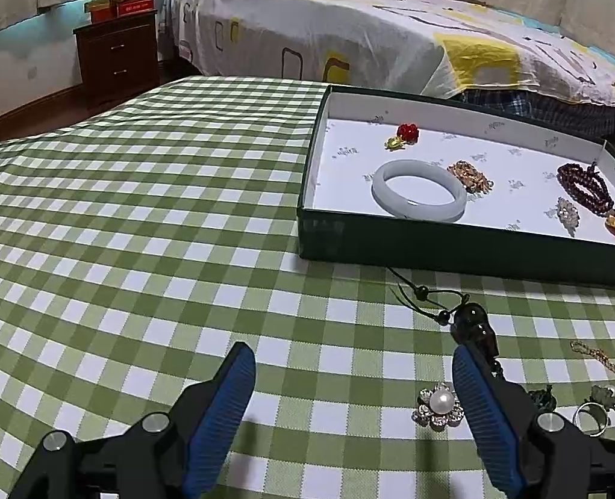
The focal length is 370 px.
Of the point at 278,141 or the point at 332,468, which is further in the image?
the point at 278,141

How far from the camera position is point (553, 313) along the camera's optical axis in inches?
7.17

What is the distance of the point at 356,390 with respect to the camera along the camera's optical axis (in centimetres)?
15.2

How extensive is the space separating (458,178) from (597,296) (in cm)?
14.2

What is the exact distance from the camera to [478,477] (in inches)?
4.68

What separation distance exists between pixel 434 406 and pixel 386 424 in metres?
0.02

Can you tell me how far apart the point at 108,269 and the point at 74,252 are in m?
0.04

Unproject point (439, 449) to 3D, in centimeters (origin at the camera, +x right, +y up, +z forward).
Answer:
(5.2, -8.3, 13.0)

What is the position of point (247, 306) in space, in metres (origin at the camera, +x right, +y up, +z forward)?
(-0.031, -0.029, 0.186)

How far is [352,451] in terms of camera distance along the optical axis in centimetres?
13.2

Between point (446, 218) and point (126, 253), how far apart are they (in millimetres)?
207

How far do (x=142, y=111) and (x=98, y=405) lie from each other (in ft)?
1.22

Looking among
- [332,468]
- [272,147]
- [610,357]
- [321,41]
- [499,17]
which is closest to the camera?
[332,468]

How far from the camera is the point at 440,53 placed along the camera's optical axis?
463 millimetres

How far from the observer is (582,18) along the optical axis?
3.693 feet

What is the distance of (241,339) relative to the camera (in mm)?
171

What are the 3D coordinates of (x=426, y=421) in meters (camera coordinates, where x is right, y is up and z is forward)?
(0.049, -0.073, 0.140)

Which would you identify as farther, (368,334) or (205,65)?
(205,65)

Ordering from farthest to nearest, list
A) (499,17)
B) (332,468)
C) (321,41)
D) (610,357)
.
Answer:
(499,17) → (321,41) → (610,357) → (332,468)

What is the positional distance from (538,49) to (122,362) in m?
1.09

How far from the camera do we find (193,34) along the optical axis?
1.43m

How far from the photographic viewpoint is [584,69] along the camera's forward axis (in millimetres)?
839

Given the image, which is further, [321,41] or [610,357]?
[321,41]
